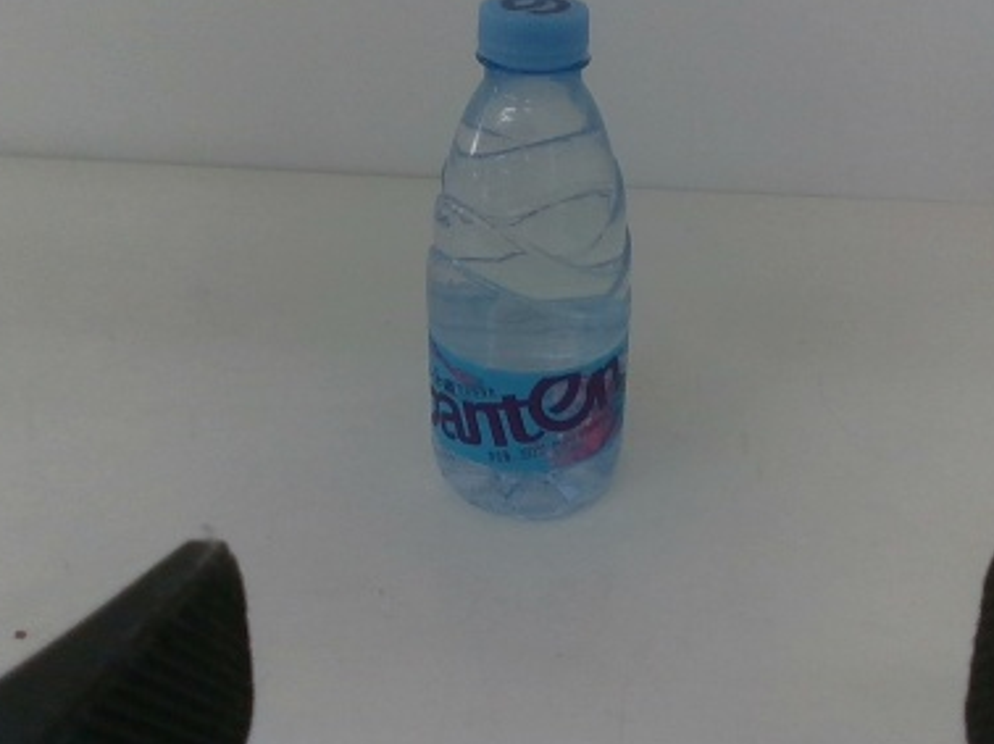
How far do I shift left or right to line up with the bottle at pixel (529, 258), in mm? 13 millimeters to the left
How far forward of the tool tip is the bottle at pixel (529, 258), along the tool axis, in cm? 22.7 centimeters
